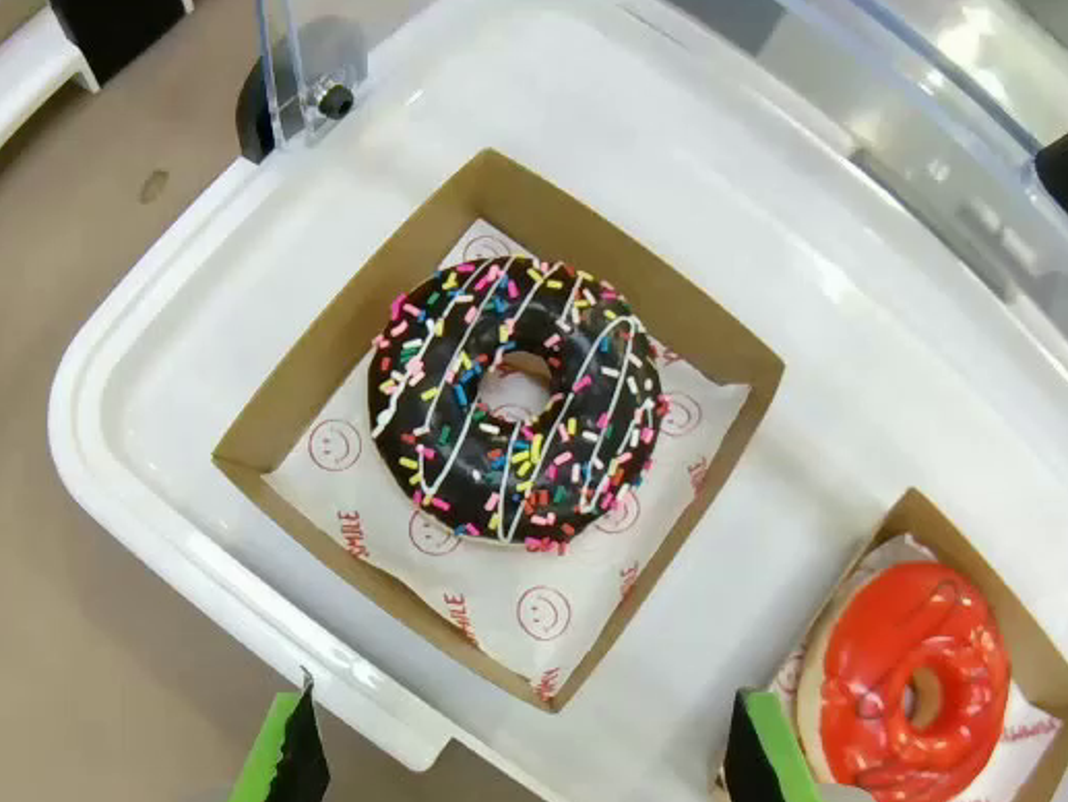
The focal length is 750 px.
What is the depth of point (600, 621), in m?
0.25
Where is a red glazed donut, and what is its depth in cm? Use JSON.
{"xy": [905, 672], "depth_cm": 22.6}
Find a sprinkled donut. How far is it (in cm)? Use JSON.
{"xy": [500, 480], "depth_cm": 21.5}
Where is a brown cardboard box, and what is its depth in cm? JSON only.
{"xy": [492, 187], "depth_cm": 24.9}
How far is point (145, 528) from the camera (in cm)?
21.3
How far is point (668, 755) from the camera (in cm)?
24.4
